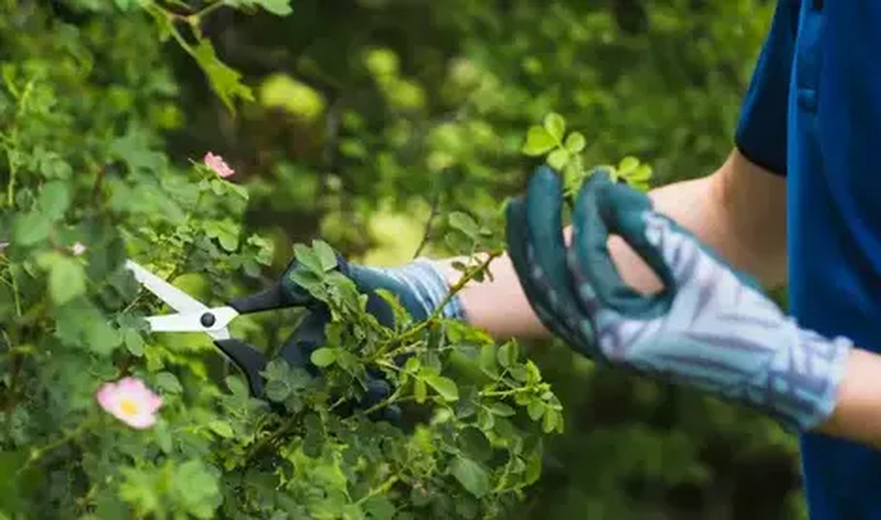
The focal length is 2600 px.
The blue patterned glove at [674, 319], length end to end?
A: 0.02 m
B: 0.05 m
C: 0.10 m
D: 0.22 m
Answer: D
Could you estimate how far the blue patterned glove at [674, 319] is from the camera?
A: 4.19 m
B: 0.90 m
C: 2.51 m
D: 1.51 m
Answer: D
